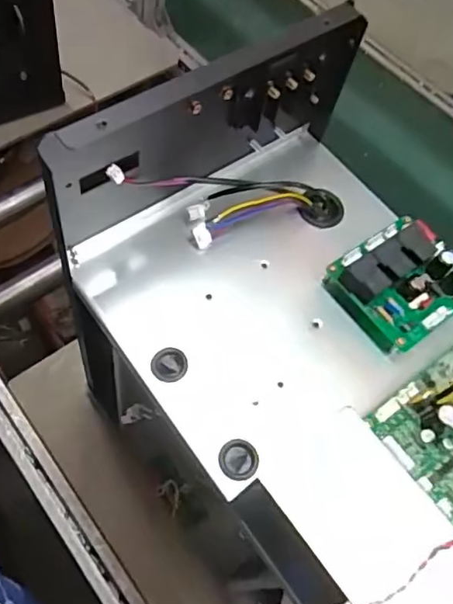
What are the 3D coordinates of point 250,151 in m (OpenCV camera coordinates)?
(0.020, -0.143, 0.535)

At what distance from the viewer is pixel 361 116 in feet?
4.062

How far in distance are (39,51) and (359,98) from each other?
69.2cm

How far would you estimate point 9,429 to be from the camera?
71.8 cm

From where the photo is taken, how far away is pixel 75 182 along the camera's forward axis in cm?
40.0

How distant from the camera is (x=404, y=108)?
1.220 metres

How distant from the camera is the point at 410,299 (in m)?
0.481

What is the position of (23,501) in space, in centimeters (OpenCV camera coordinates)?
(-46.9, 45.3, 128.2)

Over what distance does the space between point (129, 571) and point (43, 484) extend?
148 mm

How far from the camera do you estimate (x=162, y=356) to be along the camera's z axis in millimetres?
451

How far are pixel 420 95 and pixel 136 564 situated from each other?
3.346 feet

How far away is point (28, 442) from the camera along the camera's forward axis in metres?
0.722

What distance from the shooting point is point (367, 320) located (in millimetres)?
481

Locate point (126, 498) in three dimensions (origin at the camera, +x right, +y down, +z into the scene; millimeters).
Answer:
(-130, 244, 718)

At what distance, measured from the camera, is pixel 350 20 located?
1.452 ft
